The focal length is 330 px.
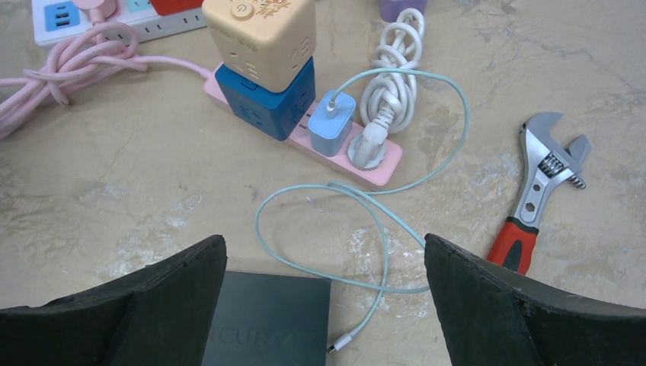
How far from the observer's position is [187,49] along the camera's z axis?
14.37 inches

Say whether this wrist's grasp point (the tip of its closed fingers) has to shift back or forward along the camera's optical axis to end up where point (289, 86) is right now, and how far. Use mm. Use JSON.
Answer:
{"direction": "forward", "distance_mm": 105}

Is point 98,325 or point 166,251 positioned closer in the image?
point 98,325

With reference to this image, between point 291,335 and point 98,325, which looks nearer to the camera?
point 98,325

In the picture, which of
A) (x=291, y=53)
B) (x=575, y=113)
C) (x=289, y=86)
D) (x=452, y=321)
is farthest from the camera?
(x=575, y=113)

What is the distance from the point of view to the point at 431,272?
0.457 ft

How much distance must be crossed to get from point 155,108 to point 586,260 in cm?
44.9

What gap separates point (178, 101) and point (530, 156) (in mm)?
360

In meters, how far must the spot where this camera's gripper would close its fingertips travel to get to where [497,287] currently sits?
0.078

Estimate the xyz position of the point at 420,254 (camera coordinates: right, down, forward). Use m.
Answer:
(0.084, 0.061, 0.303)

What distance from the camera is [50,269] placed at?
11.87 inches

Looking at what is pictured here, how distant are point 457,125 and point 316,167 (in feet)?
0.496

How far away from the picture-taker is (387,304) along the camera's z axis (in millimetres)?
292

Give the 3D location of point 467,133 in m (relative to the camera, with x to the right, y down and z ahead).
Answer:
(0.140, -0.055, 0.334)

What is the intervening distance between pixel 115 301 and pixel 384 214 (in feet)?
0.854

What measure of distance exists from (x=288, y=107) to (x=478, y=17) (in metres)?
0.265

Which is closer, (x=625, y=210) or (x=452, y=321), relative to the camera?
(x=452, y=321)

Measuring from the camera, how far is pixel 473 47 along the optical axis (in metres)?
0.364

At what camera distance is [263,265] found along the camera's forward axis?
0.302 meters

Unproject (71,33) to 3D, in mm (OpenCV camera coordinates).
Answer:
(-264, -158, 335)

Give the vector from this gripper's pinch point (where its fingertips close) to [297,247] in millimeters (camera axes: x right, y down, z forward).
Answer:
(-27, 29, 158)

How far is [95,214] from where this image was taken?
1.035ft

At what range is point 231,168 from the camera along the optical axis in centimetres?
32.7

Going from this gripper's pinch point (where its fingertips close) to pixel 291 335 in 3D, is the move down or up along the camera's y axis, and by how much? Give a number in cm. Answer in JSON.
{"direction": "down", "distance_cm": 9.2}

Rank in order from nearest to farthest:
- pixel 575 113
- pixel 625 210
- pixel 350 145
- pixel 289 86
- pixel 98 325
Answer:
1. pixel 98 325
2. pixel 289 86
3. pixel 350 145
4. pixel 625 210
5. pixel 575 113

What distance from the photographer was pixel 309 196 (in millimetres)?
319

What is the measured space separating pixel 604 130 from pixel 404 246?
9.64 inches
